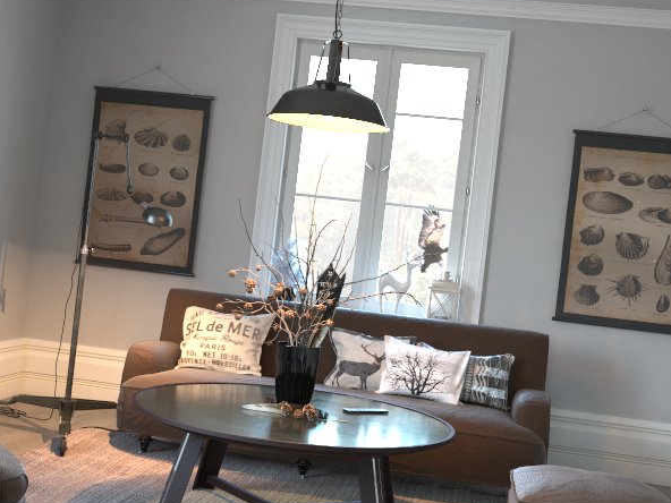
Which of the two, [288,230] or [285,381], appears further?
[288,230]

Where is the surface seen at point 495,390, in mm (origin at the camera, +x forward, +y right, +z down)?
(5230, 831, 719)

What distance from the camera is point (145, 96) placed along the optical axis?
632 cm

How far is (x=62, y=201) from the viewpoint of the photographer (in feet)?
21.1

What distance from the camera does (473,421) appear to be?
4.79 m

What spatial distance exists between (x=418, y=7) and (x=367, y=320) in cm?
197

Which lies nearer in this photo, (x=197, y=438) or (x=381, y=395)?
(x=197, y=438)

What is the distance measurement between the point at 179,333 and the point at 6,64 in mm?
1880

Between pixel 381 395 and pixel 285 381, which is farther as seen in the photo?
pixel 381 395

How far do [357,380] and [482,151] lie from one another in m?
1.67

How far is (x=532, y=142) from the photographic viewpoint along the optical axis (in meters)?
6.02

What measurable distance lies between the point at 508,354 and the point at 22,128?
10.5 ft

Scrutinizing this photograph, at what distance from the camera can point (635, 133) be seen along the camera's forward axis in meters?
5.93

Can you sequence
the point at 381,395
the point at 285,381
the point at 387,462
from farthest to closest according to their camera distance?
the point at 381,395 > the point at 387,462 > the point at 285,381

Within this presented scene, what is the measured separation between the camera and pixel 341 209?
20.4 feet

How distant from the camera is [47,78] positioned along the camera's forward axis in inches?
251

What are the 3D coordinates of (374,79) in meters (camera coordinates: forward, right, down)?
(6.19, 0.24, -1.06)

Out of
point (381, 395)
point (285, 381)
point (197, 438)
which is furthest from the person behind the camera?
point (381, 395)

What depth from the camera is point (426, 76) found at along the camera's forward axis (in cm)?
615

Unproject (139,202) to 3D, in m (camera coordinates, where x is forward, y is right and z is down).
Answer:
(4.94, -0.96, -0.24)

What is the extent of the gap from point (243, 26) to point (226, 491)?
3099 millimetres

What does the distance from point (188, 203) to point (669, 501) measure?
11.9 feet

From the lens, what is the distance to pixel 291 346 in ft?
13.2
